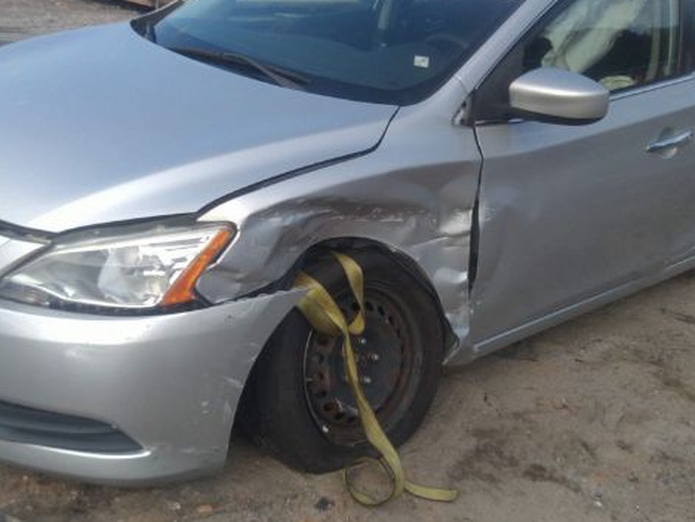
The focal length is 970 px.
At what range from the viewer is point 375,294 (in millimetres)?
2963

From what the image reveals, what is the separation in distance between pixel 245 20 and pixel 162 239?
1.52 metres

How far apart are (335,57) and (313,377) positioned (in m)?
1.13

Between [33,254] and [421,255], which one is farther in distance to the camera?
[421,255]

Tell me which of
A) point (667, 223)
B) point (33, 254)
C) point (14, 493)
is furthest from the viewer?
point (667, 223)

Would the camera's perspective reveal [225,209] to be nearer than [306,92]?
Yes

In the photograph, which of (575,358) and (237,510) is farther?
(575,358)

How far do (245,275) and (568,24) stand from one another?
5.31 ft

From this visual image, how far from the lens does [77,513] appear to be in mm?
2806

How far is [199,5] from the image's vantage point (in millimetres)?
3934

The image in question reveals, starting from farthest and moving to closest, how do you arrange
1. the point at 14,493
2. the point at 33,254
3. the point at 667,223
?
the point at 667,223, the point at 14,493, the point at 33,254

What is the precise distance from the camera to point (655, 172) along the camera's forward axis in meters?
3.74

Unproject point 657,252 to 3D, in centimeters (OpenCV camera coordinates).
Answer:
(127, -3, 400)

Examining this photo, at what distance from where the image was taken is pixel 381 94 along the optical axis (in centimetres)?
305

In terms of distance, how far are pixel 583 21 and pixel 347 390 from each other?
62.7 inches

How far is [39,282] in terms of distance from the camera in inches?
95.1

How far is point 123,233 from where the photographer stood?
7.96 feet

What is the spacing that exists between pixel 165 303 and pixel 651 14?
7.80 ft

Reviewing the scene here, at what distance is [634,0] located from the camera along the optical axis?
3688mm

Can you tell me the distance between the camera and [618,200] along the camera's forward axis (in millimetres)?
3627

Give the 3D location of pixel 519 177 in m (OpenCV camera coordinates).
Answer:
(0.57, -0.28, 3.20)

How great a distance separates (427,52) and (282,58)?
499 millimetres

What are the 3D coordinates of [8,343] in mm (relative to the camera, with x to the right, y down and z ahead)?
(-844, 204, 2401)
